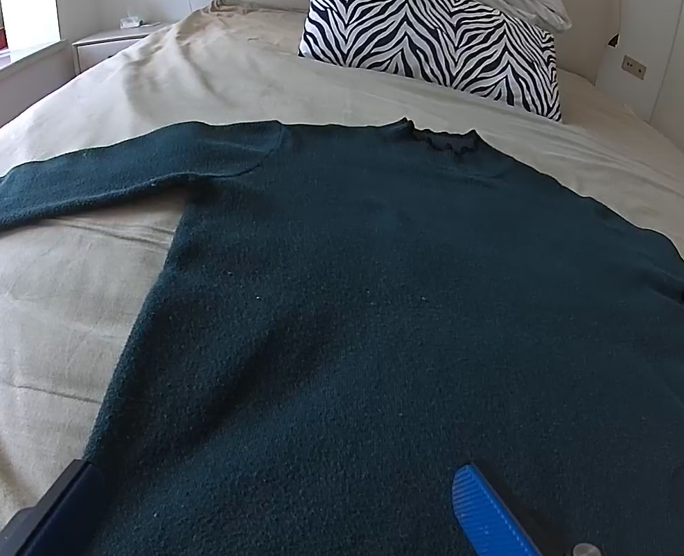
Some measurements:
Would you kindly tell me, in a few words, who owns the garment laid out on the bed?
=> Sorry, the photo can't show that.
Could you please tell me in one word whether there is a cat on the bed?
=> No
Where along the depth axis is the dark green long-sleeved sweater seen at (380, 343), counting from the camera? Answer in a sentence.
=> I'd estimate 9.2 inches.
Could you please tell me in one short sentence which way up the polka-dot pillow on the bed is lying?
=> The pillow on the bed has zebra stripes, not polka dots.
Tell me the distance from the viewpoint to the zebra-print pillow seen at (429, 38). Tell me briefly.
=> Around 30.2 inches.
